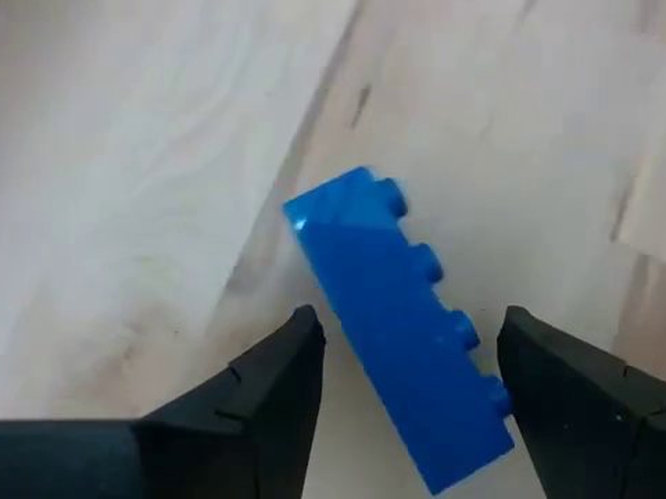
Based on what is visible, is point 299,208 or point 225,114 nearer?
point 299,208

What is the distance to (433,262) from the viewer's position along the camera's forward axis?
0.276 ft

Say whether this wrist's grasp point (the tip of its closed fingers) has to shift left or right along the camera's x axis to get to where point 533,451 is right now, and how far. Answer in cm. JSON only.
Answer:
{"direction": "right", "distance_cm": 2.0}

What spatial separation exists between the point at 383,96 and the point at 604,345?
8.7 cm

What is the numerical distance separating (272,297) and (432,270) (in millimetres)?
43

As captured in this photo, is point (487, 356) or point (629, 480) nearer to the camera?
point (629, 480)

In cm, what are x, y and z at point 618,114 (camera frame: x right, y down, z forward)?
(7.8, -3.7, 11.7)

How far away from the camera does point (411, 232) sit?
113 mm

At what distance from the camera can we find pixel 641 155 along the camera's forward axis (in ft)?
0.381

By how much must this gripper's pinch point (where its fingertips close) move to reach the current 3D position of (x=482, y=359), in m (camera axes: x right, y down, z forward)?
(0.019, 0.008, 0.001)

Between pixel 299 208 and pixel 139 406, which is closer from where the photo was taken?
pixel 299 208

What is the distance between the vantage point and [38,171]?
114 mm

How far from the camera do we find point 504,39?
11.9cm

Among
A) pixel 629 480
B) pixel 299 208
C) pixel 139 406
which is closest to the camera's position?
pixel 629 480

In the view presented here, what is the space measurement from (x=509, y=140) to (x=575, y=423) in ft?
0.244

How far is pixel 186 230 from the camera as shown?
0.369 feet

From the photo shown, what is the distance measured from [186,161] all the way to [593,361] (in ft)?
0.325

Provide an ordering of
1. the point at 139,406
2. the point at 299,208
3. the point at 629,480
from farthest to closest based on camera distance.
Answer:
the point at 139,406 → the point at 299,208 → the point at 629,480

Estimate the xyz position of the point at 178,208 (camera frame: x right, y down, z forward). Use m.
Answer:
(-0.038, -0.010, 0.113)

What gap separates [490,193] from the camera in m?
0.115

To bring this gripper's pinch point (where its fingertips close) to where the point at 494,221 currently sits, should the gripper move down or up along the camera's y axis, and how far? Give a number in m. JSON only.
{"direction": "up", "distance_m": 0.027}

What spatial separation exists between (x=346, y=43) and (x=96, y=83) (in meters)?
0.064

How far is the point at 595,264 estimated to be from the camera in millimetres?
113

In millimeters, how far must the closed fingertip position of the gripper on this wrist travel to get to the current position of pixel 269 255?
39

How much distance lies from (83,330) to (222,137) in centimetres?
5.7

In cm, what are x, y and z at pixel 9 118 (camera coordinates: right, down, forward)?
(-7.9, -3.2, 11.5)

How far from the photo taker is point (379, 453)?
0.107m
